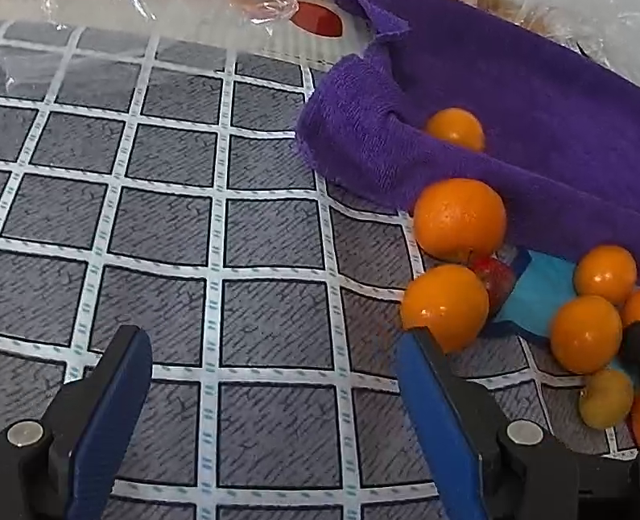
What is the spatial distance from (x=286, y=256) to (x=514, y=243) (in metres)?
0.116

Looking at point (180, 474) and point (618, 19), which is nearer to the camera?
point (180, 474)

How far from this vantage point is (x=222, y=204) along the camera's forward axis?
0.192 meters

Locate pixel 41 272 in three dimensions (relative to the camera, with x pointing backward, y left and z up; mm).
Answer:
(-150, 94, -6)

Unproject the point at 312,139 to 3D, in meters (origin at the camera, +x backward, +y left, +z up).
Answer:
(-0.204, 0.003, 0.050)

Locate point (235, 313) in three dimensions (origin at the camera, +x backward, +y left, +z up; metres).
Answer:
(-0.164, 0.028, -0.018)

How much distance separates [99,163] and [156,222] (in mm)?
39

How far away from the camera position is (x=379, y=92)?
0.652 feet

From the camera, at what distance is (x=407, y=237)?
0.213 m

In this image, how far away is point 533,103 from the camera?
0.328 m

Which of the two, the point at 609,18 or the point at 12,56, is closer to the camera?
the point at 12,56

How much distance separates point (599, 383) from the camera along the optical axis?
172 mm

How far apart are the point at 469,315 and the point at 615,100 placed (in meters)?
0.324

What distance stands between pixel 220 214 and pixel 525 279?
0.462ft

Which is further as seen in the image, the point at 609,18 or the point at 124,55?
the point at 609,18

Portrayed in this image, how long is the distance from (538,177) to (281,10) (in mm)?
154

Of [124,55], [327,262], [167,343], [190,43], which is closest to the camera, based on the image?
[167,343]

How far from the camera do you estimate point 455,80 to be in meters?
0.310

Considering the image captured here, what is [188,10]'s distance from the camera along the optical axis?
0.804 ft

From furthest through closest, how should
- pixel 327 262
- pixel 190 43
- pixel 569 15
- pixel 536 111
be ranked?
pixel 569 15
pixel 536 111
pixel 190 43
pixel 327 262

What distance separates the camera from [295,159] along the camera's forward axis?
21.3 centimetres

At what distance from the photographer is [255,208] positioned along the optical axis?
0.194m

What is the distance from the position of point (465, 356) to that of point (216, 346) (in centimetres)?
9.4
